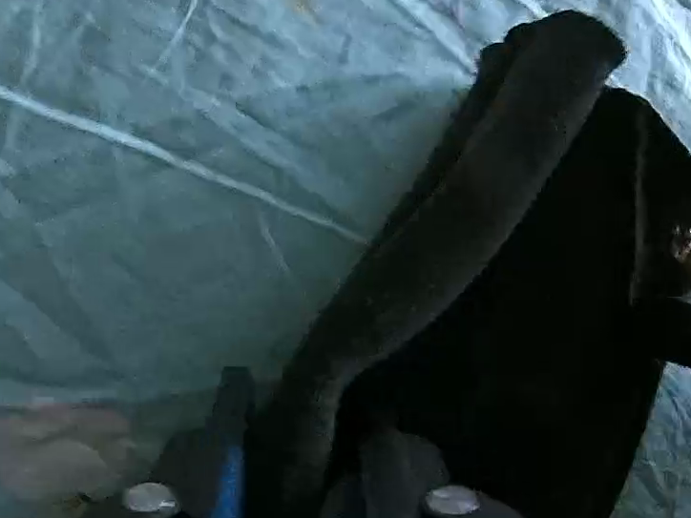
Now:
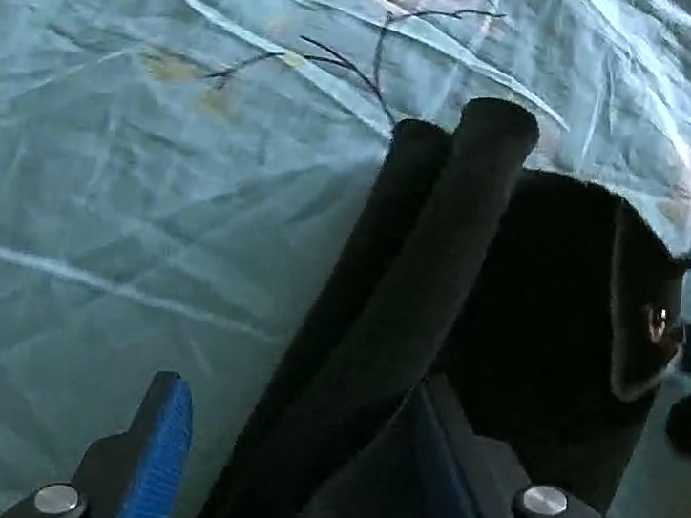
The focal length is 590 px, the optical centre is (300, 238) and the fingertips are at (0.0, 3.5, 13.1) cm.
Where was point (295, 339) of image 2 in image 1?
[376, 238]
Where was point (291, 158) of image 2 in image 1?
[374, 64]
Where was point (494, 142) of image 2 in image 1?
[583, 56]
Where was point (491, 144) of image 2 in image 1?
[580, 57]
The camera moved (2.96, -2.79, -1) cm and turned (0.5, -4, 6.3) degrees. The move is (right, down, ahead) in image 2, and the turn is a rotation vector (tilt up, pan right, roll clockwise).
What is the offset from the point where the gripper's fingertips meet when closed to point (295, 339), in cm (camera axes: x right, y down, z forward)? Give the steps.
Same point in image 1: (376, 238)
Lens distortion: small
With the camera's turn undone = (376, 238) rotated by (-0.5, 4, -6.3) degrees = (418, 232)
Shift in x = 418 − 295 = 123 px
Pixels from centre = 418 − 300 = 118 px
Depth = (focal length × move right − pixels from centre × move ahead) / shift = (590 × 2.96 − 118 × (-1)) / 123 = (1746.4 − (-118)) / 123 = 1864.4 / 123 = 15.2 cm
Right of the camera = (x − centre x) × depth / focal length = (295 − 300) × 15.2 / 590 = -0.1 cm
Down from the camera = (y − centre y) × depth / focal length = (339 − 238) × 15.2 / 590 = 2.6 cm
Offset = (right, down, depth) − fingertips = (-0.1, 2.6, 15.2) − (0.0, 3.5, 13.1) = (-0.1, -0.9, 2.1) cm
Between the fingers? no
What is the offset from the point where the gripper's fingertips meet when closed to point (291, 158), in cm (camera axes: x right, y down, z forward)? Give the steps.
Same point in image 1: (374, 64)
Lens distortion: small
With the camera's turn undone = (374, 64) rotated by (-0.5, 4, -6.3) degrees = (396, 58)
Shift in x = 396 − 291 = 105 px
Pixels from centre = 396 − 300 = 96 px
Depth = (focal length × move right − pixels from centre × move ahead) / shift = (590 × 2.96 − 96 × (-1)) / 105 = (1746.4 − (-96)) / 105 = 1842.4 / 105 = 17.5 cm
Right of the camera = (x − centre x) × depth / focal length = (291 − 300) × 17.5 / 590 = -0.3 cm
Down from the camera = (y − centre y) × depth / focal length = (158 − 238) × 17.5 / 590 = -2.4 cm
Offset = (right, down, depth) − fingertips = (-0.3, -2.4, 17.5) − (0.0, 3.5, 13.1) = (-0.3, -5.9, 4.4) cm
Between the fingers? no
